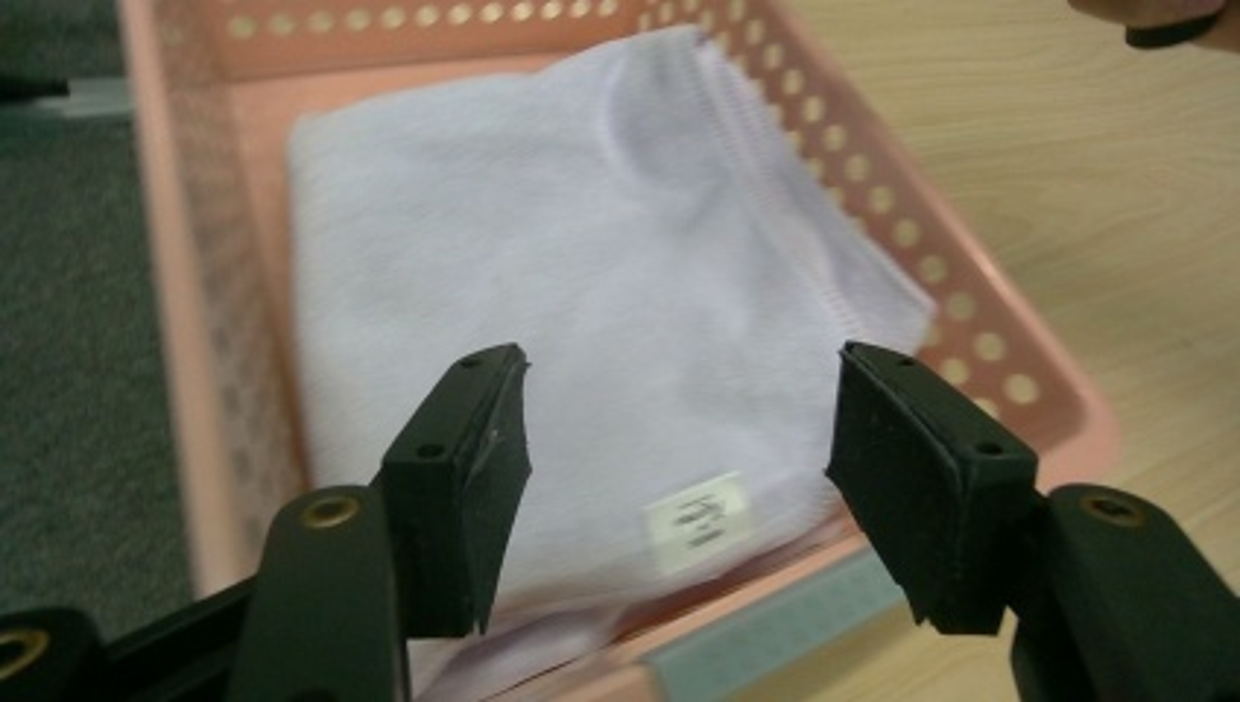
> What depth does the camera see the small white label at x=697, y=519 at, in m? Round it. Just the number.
0.17
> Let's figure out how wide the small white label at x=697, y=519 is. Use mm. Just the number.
18
